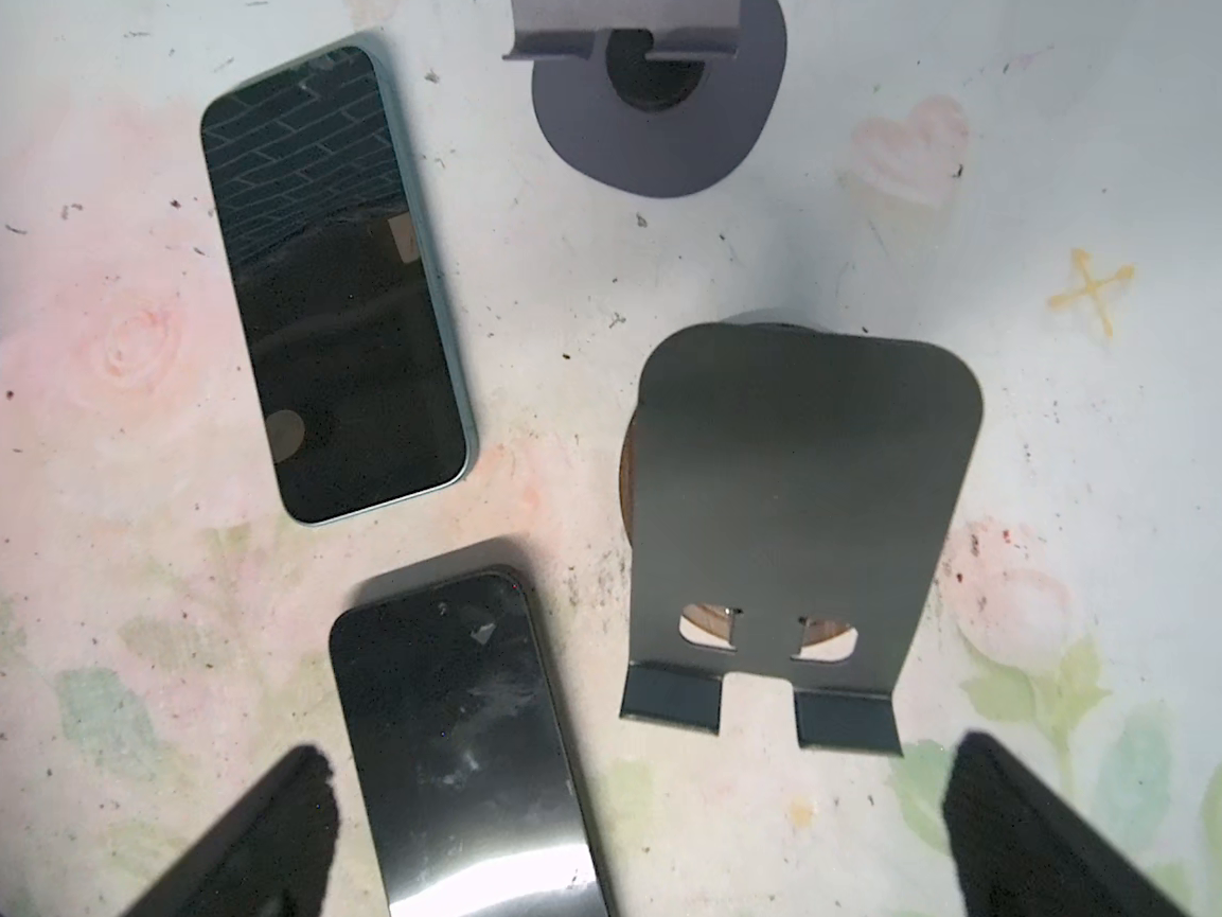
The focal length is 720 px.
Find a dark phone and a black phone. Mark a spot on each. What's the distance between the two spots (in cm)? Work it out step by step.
Dark phone: pixel (326, 243), depth ≈ 24.8 cm
Black phone: pixel (489, 865), depth ≈ 22.7 cm
Offset in the image plane ≈ 19.7 cm
Depth offset = 24.8 - 22.7 = 2.1 cm
Total distance = √(offset in the image plane² + depth offset²) = √(19.7² + 2.1²) = 19.8 cm
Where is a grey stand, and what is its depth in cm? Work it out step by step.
Position in the image: (807, 437)
Opposite edges: (633, 508), (938, 556)
Size in the image = √((938 - 633)² + (556 - 508)²) = 309 px
True size ≈ 6.7 cm
Distance = focal length · true size / size in the image = 720 · 6.7 / 309 = 15.6 cm
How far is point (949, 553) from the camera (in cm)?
22.0
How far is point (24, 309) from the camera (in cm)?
27.5
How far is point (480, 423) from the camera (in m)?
0.24
